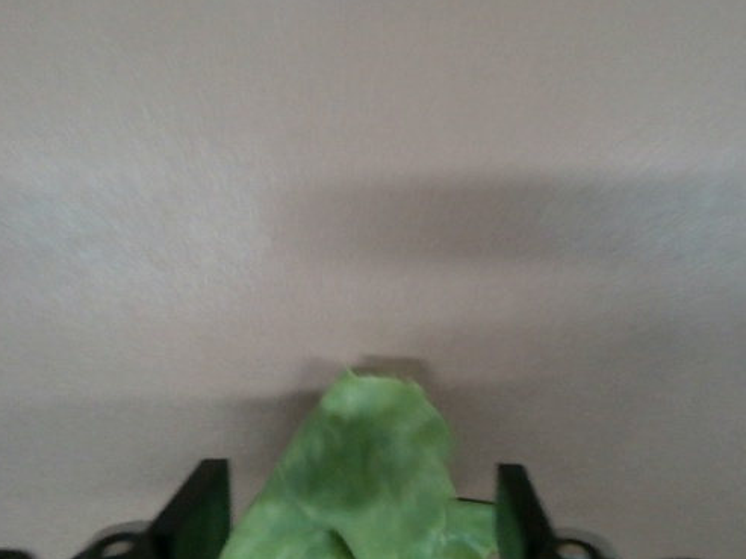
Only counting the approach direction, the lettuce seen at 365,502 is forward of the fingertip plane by 1.6 cm.
